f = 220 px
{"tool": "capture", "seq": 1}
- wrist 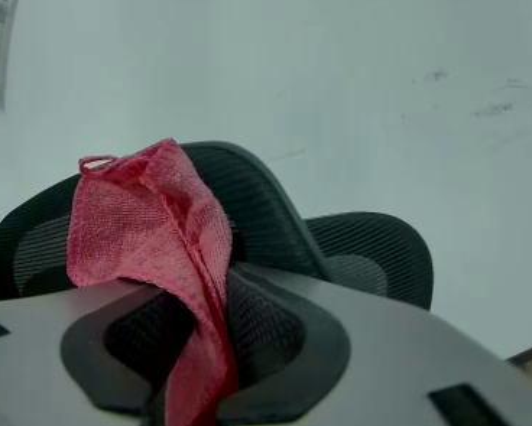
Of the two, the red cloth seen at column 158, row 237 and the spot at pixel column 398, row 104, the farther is the spot at pixel column 398, row 104.
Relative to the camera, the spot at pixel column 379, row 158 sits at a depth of 14 inches.
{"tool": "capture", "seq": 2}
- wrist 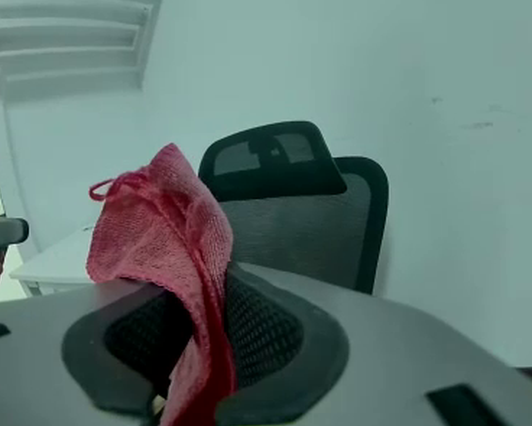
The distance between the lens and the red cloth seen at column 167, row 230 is 4 inches.
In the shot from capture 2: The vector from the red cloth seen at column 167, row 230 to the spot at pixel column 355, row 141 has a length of 27 inches.
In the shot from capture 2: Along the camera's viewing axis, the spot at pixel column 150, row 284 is 3 inches out.
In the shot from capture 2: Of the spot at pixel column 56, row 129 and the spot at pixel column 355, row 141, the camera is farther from the spot at pixel column 56, row 129.
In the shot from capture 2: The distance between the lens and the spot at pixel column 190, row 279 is 4 inches.
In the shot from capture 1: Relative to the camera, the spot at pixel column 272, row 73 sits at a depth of 13 inches.
